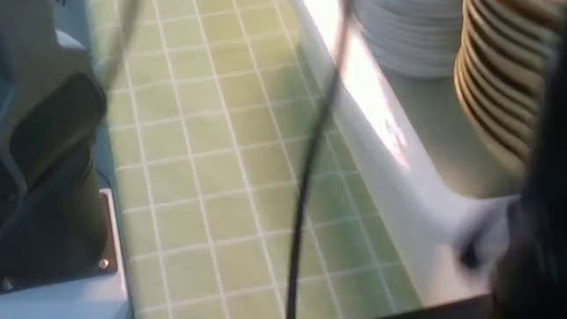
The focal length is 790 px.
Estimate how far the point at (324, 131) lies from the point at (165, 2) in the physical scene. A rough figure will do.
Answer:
25 centimetres.
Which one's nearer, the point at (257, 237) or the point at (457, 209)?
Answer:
The point at (457, 209).
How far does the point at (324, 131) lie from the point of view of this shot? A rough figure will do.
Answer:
70 centimetres.
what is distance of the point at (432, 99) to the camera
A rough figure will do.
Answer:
70 centimetres.
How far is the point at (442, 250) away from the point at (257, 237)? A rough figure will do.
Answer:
16 centimetres.
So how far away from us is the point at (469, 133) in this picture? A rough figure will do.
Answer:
67 centimetres.
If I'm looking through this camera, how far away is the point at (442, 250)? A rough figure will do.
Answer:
51 centimetres.
